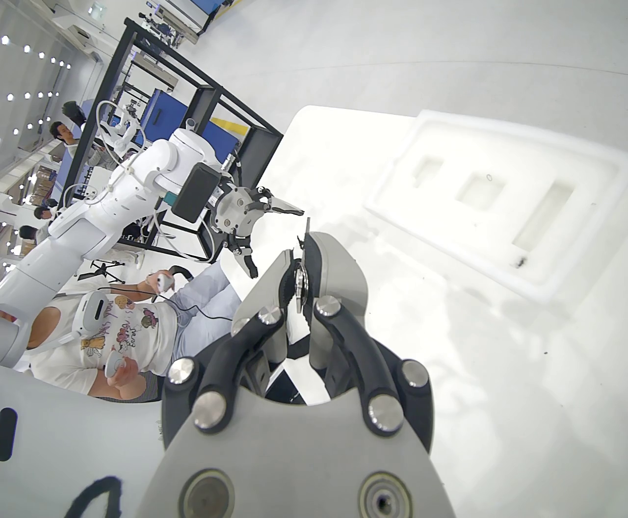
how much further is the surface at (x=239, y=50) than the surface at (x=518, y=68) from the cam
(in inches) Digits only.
71.2
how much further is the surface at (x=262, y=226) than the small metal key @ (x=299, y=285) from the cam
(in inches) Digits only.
23.6
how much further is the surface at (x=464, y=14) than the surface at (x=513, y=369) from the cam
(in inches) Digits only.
30.1
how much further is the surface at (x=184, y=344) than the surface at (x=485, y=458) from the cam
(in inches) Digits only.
24.0
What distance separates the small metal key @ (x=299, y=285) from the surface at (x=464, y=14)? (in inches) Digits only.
66.2
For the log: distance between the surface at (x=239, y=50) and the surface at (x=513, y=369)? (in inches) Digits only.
141.3
